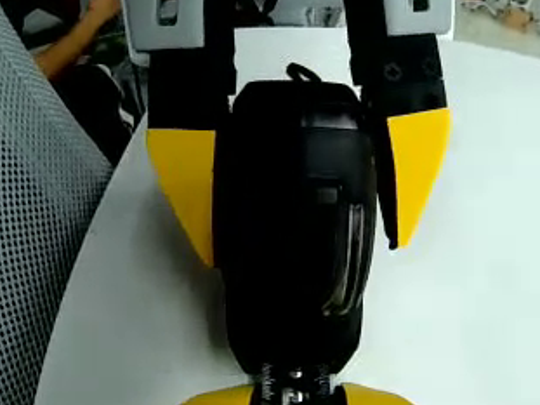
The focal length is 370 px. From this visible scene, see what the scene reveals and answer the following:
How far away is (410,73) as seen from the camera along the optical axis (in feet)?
0.32

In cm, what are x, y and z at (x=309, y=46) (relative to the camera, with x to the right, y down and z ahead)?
(4.5, -18.4, 40.3)

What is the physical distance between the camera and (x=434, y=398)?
12.0 cm

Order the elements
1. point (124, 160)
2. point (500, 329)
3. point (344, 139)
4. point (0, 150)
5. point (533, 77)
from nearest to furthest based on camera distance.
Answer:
point (344, 139), point (500, 329), point (0, 150), point (124, 160), point (533, 77)

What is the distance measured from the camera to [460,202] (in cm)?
19.7

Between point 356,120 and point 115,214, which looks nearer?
point 356,120

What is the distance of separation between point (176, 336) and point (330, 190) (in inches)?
3.75

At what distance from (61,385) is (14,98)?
162 millimetres

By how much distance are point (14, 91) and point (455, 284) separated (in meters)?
0.27

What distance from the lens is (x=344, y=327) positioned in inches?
4.40

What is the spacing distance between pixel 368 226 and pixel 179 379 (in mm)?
96

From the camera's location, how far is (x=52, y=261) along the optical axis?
19.0 cm

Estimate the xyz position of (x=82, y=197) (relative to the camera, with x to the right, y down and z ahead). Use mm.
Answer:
(-124, -3, 220)

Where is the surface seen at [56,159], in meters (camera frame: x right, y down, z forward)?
(-0.136, -0.027, 0.204)

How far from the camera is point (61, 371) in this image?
0.13 m

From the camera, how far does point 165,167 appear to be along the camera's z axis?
0.11 m

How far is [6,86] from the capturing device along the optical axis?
6.72 inches

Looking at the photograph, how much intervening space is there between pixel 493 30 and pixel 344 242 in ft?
12.42

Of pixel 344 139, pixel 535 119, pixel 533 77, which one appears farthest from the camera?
pixel 533 77

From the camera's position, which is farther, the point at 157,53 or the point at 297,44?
the point at 297,44

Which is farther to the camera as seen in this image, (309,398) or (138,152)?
(138,152)

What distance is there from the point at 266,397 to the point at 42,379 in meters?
0.10

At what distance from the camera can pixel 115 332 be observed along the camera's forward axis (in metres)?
0.14
